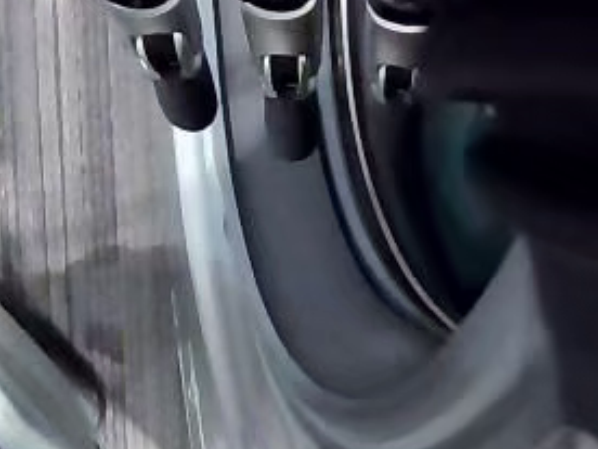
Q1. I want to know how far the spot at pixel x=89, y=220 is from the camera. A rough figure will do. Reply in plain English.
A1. The camera sees the spot at pixel x=89, y=220 at a depth of 57 cm.

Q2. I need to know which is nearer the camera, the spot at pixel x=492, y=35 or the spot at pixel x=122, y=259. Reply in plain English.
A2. Checking the spot at pixel x=492, y=35 against the spot at pixel x=122, y=259, the one with less depth is the spot at pixel x=492, y=35.

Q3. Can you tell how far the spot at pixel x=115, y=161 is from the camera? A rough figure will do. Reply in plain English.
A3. The spot at pixel x=115, y=161 is at a depth of 57 cm.

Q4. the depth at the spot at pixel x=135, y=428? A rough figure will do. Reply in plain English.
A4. The camera is separated from the spot at pixel x=135, y=428 by 57 cm.

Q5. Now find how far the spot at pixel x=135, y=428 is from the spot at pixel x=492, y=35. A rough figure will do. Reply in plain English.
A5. The straight-line distance between the spot at pixel x=492, y=35 and the spot at pixel x=135, y=428 is 56 cm.

